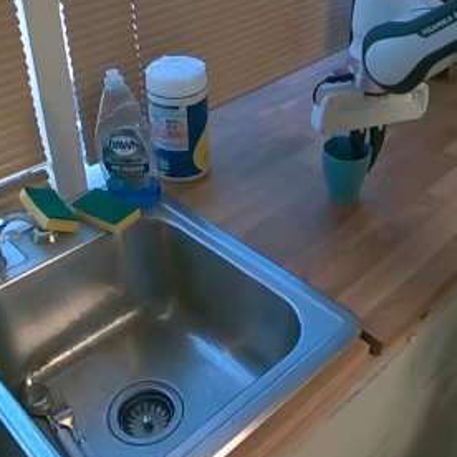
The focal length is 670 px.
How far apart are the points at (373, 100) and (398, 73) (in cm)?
19.5
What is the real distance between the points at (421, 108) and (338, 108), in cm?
15.2
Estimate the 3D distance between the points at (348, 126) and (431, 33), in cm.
27.5
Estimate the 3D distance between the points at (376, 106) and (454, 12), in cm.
28.9
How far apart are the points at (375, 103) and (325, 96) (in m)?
0.09
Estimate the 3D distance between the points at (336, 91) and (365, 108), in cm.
6.4
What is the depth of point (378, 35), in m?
0.88
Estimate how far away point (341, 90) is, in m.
1.04
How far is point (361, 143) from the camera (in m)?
1.11
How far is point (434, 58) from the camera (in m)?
0.85
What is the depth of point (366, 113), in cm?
107.6
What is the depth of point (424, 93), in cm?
108.6
